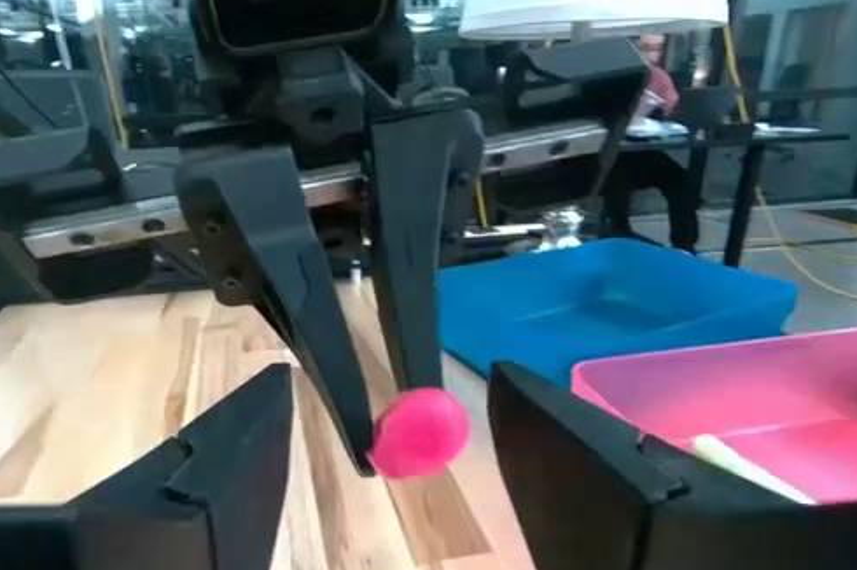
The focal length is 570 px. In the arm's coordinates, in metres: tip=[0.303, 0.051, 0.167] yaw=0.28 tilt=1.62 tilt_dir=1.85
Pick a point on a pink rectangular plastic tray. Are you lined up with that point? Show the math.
Pink rectangular plastic tray: pixel (789, 394)
Going straight down, the gripper lands at: (401, 431)
Error right in the image ≈ 0.284 m
Error up in the image ≈ 0.245 m
Image right, in the arm's axes = (cos(yaw), sin(yaw)) = (cos(0.28), sin(0.28)) = (0.961, 0.276)
Image up, in the arm's axes = (-sin(yaw), cos(yaw)) = (-0.276, 0.961)
Move = error right × image right + error up × image up = 0.284 × (0.961, 0.276) + 0.245 × (-0.276, 0.961) = (0.205, 0.314) m
Target = tip + move = (0.303, 0.051) + (0.205, 0.314) = (0.508, 0.365) m
Length of the move = √(0.205² + 0.314²) = 0.375 m
Lined up (within 0.02 m)? 0.375 ≥ 0.02, so no
